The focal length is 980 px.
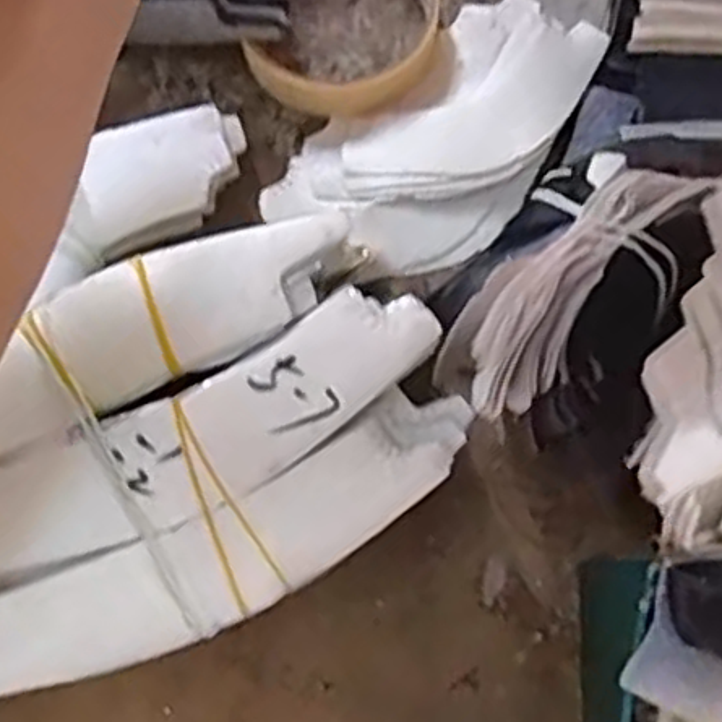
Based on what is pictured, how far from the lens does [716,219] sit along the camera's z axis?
0.616 feet

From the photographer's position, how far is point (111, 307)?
30.2cm

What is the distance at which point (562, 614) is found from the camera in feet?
1.18

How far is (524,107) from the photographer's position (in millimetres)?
390

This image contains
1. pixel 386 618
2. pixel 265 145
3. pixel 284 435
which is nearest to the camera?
pixel 284 435

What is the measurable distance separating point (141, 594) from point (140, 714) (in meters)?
0.08

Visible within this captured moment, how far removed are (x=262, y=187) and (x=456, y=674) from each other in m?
0.20

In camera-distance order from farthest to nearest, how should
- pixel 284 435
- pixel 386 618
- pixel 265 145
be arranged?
pixel 265 145 > pixel 386 618 > pixel 284 435

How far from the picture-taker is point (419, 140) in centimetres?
39.1

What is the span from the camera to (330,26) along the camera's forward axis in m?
0.41

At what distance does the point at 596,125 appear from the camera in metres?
0.39

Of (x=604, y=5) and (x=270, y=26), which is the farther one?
(x=604, y=5)

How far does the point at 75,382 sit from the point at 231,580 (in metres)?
0.08

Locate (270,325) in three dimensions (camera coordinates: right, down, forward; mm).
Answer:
(-29, -11, 308)

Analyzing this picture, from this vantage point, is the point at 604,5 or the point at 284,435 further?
the point at 604,5

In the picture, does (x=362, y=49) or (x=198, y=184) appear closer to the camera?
(x=198, y=184)

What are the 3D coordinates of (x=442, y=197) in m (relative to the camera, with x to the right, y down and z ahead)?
(0.032, -0.065, 0.388)

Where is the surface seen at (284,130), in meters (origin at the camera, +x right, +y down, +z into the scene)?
(-0.032, -0.097, 0.406)

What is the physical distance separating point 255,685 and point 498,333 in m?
0.15

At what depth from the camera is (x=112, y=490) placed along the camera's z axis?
0.29 meters

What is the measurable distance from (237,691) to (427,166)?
0.689 feet

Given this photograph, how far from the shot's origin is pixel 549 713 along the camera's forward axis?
0.35 m

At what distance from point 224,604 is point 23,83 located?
167 mm
